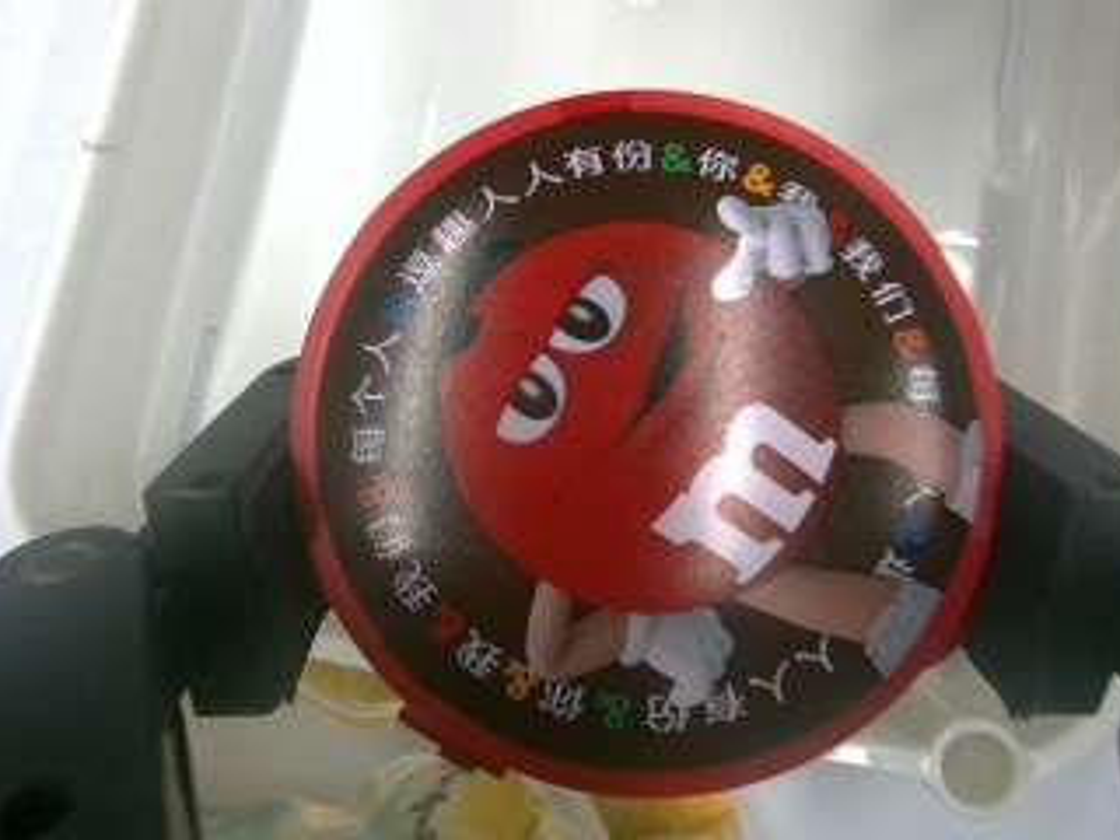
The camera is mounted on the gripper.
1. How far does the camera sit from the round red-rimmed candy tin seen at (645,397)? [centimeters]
7.9 cm
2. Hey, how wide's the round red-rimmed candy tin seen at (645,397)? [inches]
2.9 in
